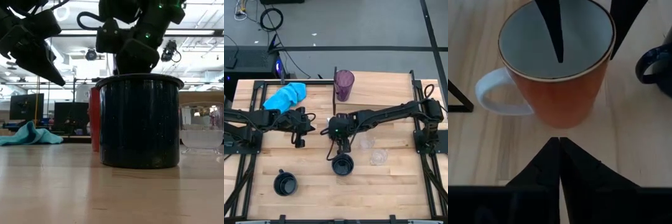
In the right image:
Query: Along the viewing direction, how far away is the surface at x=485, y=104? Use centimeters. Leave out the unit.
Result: 18.5
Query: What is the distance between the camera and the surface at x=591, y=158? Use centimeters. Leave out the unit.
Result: 8.0
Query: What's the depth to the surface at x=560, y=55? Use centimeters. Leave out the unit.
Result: 16.3
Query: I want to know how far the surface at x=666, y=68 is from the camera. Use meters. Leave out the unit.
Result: 0.229
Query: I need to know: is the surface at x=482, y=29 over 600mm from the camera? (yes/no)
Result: No
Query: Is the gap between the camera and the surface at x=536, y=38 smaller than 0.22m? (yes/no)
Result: Yes
